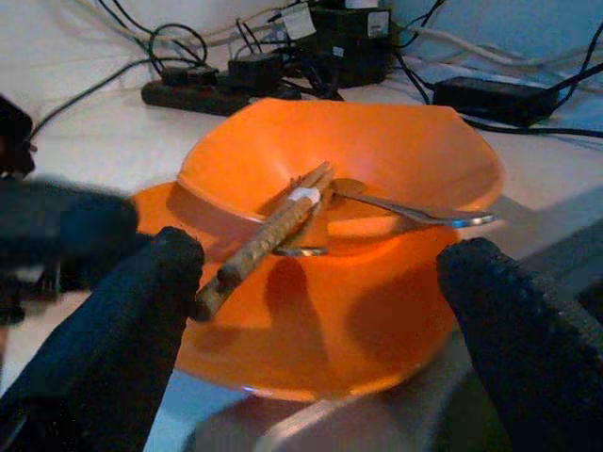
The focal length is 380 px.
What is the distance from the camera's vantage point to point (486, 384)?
0.08 meters

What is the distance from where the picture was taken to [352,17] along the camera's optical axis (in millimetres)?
571

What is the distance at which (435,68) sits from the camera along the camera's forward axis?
22.49 inches

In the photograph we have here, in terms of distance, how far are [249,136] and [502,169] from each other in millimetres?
186

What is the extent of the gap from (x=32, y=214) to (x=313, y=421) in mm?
134

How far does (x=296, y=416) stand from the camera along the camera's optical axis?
0.16 metres

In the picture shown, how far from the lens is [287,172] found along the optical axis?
31.3 centimetres

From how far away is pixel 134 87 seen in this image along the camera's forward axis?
2.083ft

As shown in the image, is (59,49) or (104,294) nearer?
(104,294)

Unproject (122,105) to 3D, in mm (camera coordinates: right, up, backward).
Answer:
(-287, 177, -590)

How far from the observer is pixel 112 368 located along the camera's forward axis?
6.1 centimetres

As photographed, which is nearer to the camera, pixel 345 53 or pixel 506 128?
pixel 506 128

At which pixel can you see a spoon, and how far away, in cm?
(415,215), 17.2 cm

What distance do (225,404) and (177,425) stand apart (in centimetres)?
2.2

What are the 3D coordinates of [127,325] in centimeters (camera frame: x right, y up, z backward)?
(-3.1, -1.9, -6.5)

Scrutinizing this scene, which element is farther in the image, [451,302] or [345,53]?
[345,53]

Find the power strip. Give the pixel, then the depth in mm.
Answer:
(203, 93), 531 mm

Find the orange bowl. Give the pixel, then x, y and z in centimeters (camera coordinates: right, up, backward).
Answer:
(396, 152), at (7.1, 5.2, -29.3)

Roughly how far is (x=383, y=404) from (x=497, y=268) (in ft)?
0.39

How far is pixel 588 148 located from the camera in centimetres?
38.4

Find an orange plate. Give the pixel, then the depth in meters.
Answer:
(310,347), 0.184 meters
